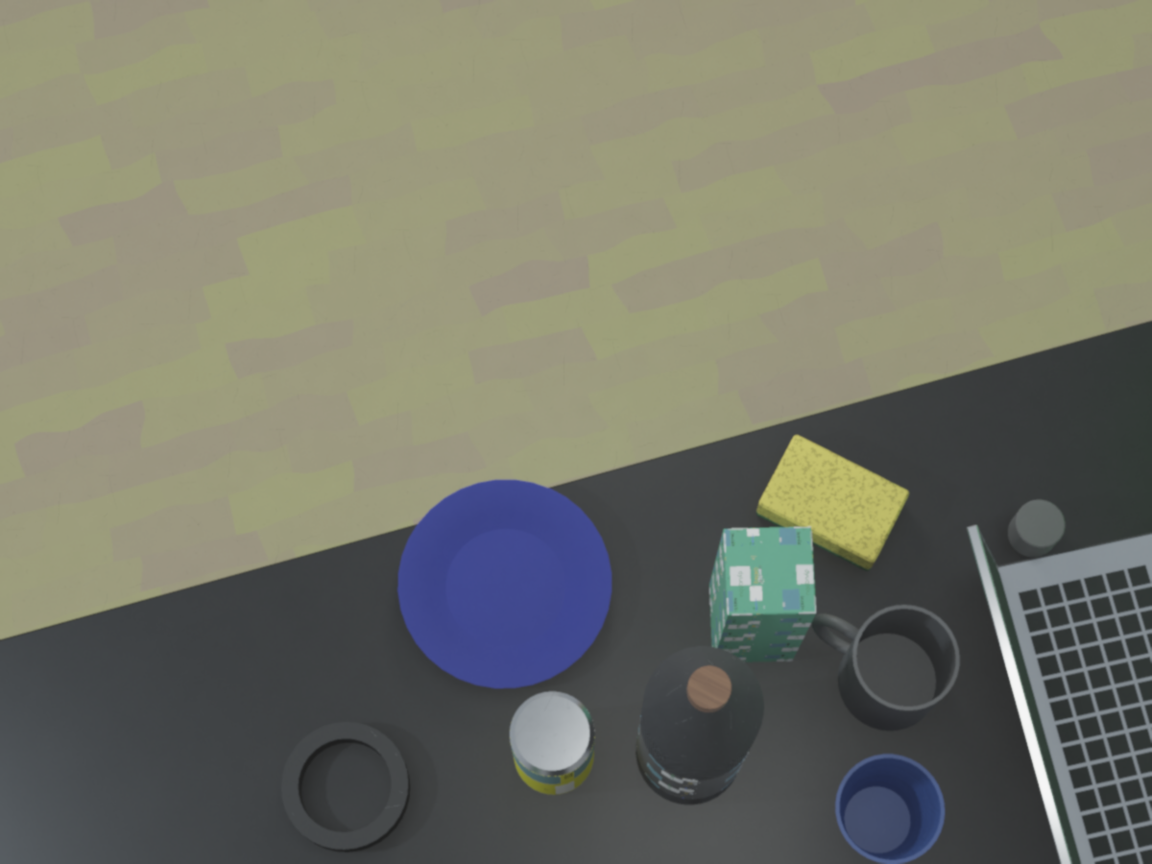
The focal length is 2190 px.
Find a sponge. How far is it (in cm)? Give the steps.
Pixel: (832, 502)
Edges: (773, 473), (889, 532)
Size in pixels = sqrt((889 - 773)^2 + (532 - 473)^2) = 130 px
Actual size ≈ 10.8 cm
Depth = focal length * actual size / size in pixels = 2190 * 10.8 / 130 = 181.9 cm
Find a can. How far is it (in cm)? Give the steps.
Pixel: (553, 742)
Edges: (511, 743), (593, 743)
Size in pixels = 593 - 511 = 82 px
Actual size ≈ 6.4 cm
Depth = focal length * actual size / size in pixels = 2190 * 6.4 / 82 = 170.9 cm
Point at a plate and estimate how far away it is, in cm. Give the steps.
Pixel: (504, 584)
Edges: (398, 583), (611, 583)
Size in pixels = 611 - 398 = 213 px
Actual size ≈ 17.8 cm
Depth = focal length * actual size / size in pixels = 2190 * 17.8 / 213 = 183.0 cm
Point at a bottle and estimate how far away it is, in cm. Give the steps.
Pixel: (697, 724)
Edges: (643, 698), (748, 751)
Size in pixels = sqrt((748 - 643)^2 + (751 - 698)^2) = 118 px
Actual size ≈ 8.4 cm
Depth = focal length * actual size / size in pixels = 2190 * 8.4 / 118 = 155.9 cm
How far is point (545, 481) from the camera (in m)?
2.823
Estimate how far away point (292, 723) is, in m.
1.819
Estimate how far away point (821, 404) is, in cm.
285.2
